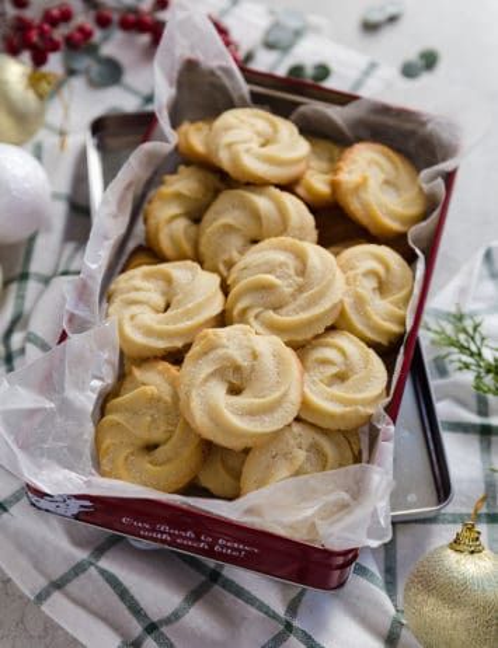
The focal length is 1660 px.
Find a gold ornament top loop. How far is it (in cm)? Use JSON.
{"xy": [469, 533], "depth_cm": 72.4}
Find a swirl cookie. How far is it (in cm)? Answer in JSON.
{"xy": [149, 432], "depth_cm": 71.7}
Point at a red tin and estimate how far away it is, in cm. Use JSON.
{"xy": [220, 528], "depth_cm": 69.0}
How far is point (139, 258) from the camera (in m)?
0.800
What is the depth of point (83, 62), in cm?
97.9
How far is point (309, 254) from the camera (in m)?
0.748
